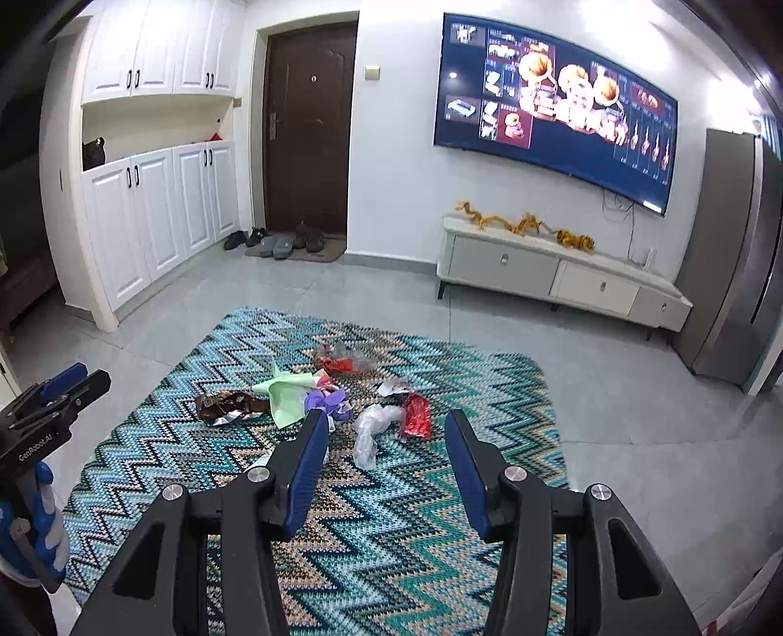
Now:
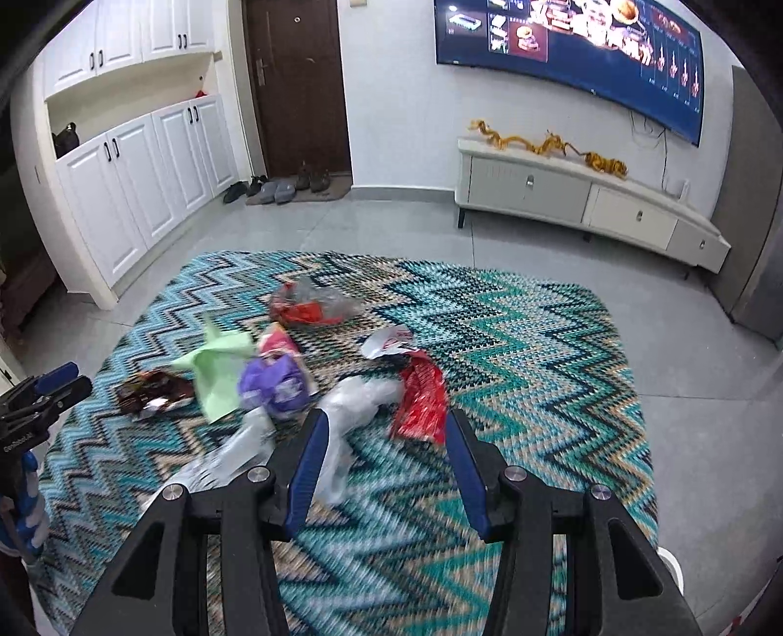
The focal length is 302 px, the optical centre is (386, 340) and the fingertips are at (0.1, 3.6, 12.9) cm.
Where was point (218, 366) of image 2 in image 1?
[283, 394]
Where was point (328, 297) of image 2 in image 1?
[356, 356]
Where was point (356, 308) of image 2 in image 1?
[372, 365]
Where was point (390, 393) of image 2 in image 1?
[397, 414]
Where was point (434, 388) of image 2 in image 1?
[423, 412]
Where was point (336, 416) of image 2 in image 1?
[370, 423]
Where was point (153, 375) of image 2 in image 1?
[232, 394]
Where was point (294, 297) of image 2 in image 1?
[331, 354]
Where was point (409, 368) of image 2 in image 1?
[407, 402]
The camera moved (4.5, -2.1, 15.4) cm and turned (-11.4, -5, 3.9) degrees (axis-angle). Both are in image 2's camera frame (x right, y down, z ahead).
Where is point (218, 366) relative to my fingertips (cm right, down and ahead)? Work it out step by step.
Same point in image 1: (283, 394)
Lens distortion: too large to triangulate
Depth ≈ 21.7 cm
Right of the camera ≈ -13.7 cm
Down from the camera ≈ 2.1 cm
From the fingertips = (right, down, depth) - fingertips = (-13.7, 2.1, 21.7) - (0.1, 3.6, 12.9) = (-13.8, -1.5, 8.8) cm
Between the fingers? no
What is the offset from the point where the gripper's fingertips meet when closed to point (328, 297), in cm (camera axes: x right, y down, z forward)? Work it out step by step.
Same point in image 1: (356, 356)
Lens distortion: small
Without the rotation = (356, 356) rotated by (11.4, 5, -3.9) degrees = (381, 297)
Shift in x = 381 - 328 = 53 px
Pixels from centre = 381 - 386 = -5 px
Depth = (focal length × move right - pixels from centre × move ahead) / shift = (302 × 4.5 - (-5) × 15.4) / 53 = (1359 - (-77)) / 53 = 1436 / 53 = 27.1 cm
Right of the camera ≈ -5.4 cm
Down from the camera ≈ -4.0 cm
From the fingertips = (right, down, depth) - fingertips = (-5.4, -4.0, 27.1) - (0.1, 3.6, 12.9) = (-5.5, -7.6, 14.2) cm
Between the fingers? no
